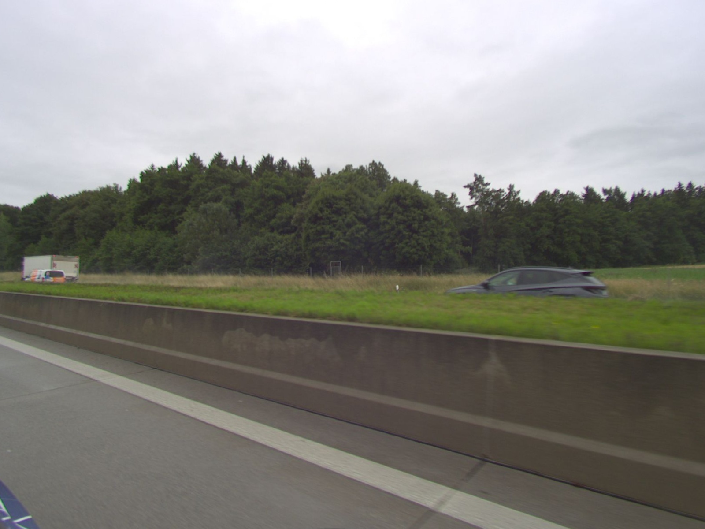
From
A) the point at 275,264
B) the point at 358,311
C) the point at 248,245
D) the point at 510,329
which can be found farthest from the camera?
the point at 248,245

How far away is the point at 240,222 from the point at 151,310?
68.6m

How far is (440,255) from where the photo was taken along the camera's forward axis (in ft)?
139

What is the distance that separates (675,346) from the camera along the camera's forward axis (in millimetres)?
3011

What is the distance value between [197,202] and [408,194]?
50.2m

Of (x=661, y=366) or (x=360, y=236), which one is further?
(x=360, y=236)

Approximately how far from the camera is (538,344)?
3456 mm

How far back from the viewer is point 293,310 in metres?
5.81

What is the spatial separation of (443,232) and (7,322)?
36.1 metres

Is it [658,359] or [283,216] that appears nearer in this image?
[658,359]

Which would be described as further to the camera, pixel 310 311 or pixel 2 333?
pixel 2 333

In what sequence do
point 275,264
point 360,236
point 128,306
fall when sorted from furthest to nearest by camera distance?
point 275,264, point 360,236, point 128,306

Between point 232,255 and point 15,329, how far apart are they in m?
51.8

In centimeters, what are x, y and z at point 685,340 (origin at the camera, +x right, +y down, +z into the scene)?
(233, 52, 317)

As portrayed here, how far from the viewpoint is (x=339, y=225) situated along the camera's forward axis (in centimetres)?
4098

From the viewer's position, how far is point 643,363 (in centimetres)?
291

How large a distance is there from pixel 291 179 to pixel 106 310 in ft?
205

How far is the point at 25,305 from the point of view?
10617 millimetres

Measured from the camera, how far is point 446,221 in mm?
42642

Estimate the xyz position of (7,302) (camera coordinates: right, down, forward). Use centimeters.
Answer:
(-942, 99, 1163)

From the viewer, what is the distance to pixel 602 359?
121 inches

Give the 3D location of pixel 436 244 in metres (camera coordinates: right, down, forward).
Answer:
(7.85, -1.87, 41.50)

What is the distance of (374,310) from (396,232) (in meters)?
35.4
